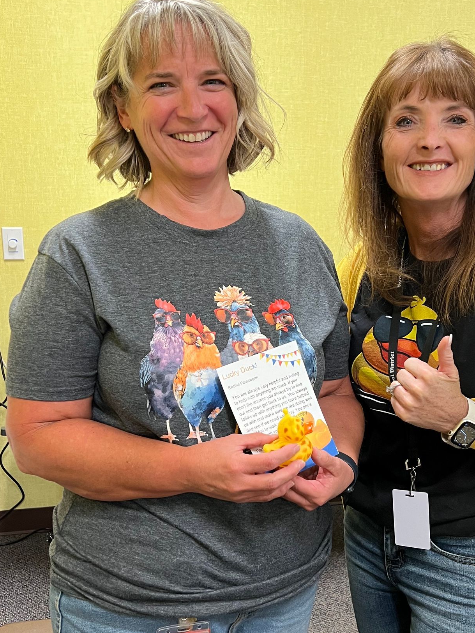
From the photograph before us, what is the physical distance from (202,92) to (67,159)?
2074 millimetres

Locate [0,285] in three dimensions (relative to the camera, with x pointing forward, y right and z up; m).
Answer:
(3.00, -0.96, 0.12)

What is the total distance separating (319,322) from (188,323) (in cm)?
22

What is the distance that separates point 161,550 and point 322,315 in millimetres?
405

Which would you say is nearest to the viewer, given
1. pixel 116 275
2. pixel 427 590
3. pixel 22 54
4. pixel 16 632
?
pixel 116 275

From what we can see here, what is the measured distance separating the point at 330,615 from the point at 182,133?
2017 millimetres

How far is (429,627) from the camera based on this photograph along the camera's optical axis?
1112 millimetres

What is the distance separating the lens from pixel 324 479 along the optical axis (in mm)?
995

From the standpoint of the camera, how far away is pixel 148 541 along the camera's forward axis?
927mm

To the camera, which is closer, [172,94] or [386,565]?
[172,94]

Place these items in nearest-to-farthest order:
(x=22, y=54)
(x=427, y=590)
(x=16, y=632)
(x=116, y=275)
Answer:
(x=116, y=275)
(x=427, y=590)
(x=16, y=632)
(x=22, y=54)

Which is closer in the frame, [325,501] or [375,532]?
[325,501]

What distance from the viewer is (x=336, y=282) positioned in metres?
1.13

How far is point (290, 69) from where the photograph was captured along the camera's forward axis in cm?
302

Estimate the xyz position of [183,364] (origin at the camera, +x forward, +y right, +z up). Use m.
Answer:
(0.93, -0.07, -0.06)

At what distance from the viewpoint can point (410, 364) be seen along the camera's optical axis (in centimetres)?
107

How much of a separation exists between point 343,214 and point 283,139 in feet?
5.86

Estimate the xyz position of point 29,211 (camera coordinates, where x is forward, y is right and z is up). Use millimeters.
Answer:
(2964, -830, 418)

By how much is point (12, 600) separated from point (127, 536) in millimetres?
1947

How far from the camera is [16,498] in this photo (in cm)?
315

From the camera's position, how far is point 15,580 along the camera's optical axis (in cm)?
274

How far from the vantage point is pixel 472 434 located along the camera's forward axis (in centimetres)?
106

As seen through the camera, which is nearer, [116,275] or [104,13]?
[116,275]
